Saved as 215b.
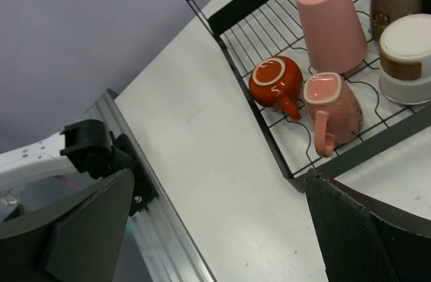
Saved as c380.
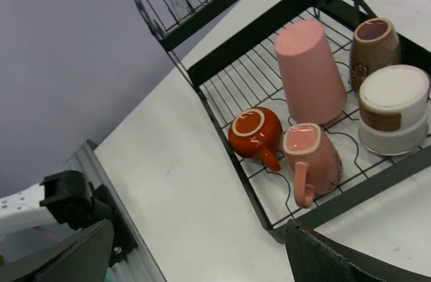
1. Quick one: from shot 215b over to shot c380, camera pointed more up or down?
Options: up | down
up
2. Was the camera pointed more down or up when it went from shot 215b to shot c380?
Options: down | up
up
